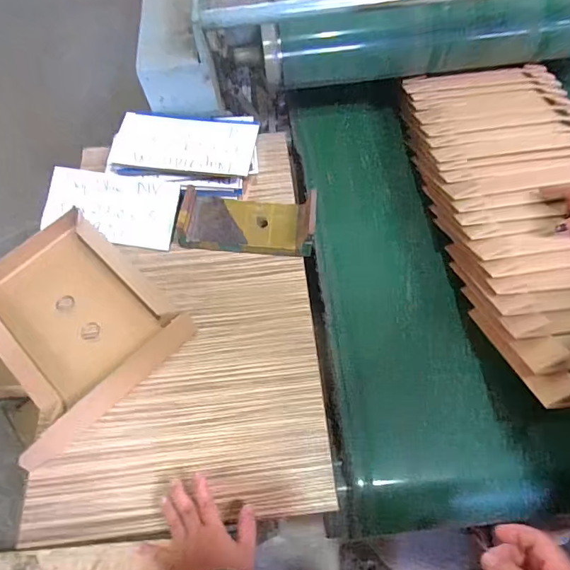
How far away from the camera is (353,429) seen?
0.667 m

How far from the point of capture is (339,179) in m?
0.925

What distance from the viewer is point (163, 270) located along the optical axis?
75.1 cm

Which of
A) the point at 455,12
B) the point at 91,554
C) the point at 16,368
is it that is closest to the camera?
the point at 91,554

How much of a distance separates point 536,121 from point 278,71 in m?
0.509

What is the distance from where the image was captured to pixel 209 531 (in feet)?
1.714

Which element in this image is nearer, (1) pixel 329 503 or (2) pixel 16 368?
(1) pixel 329 503

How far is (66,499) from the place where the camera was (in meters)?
0.581

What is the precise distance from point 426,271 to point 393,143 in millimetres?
345

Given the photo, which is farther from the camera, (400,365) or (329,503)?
(400,365)

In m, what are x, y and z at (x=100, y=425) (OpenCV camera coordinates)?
(-0.265, 0.202, 0.630)

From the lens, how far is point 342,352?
731 millimetres

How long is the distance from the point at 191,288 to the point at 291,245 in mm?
187

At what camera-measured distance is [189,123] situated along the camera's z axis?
0.853m

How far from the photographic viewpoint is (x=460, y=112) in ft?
2.827

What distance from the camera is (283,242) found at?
771 millimetres

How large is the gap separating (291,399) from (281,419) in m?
0.031

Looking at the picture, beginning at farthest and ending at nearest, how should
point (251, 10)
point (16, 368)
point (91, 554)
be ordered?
point (251, 10) > point (16, 368) > point (91, 554)

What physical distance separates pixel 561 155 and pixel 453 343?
387mm

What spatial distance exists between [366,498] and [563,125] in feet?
2.443

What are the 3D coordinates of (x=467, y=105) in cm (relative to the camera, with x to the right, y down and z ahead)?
(36.6, -36.1, 87.4)

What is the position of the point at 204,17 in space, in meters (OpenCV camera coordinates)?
(-0.133, -0.442, 0.727)

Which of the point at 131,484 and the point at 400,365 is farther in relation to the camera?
the point at 400,365
